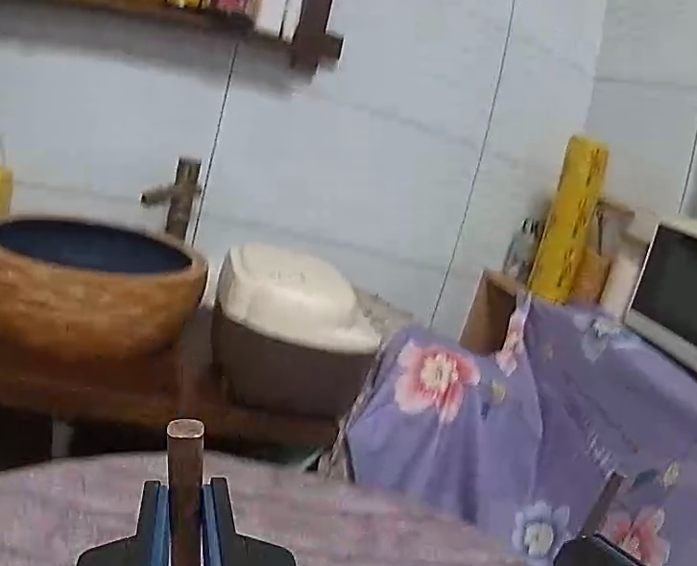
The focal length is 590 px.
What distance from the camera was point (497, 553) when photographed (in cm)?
61.2

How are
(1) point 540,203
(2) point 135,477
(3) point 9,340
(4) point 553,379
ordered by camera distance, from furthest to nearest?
1. (1) point 540,203
2. (4) point 553,379
3. (3) point 9,340
4. (2) point 135,477

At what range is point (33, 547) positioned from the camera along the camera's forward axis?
15.82 inches

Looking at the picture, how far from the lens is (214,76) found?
1079mm

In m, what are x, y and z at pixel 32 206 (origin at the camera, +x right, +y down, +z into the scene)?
(-0.600, -0.161, 1.016)

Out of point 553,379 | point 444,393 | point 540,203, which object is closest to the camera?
point 444,393

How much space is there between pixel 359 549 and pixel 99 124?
88.4cm

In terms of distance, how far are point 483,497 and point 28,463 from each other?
752 mm

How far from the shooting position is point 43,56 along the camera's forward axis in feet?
3.111

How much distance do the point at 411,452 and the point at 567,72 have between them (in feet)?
3.402

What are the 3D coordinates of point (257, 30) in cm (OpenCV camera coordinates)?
(-14.1, -46.5, 100.4)

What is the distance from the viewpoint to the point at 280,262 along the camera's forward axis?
0.871 metres

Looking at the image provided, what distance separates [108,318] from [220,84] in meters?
0.574

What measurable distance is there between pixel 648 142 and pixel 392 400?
0.877 meters

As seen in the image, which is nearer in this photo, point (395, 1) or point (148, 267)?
point (148, 267)

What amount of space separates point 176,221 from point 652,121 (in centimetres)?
107.9

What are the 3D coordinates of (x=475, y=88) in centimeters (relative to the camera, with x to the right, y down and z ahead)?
(30.7, -43.7, 127.7)

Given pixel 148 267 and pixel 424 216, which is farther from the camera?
pixel 424 216

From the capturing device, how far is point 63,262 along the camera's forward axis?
0.937m

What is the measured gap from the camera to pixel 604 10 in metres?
1.341

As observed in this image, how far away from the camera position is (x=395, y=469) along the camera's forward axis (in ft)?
2.739

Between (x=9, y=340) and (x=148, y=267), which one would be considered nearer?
(x=9, y=340)

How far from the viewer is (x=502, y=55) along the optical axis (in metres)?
1.278
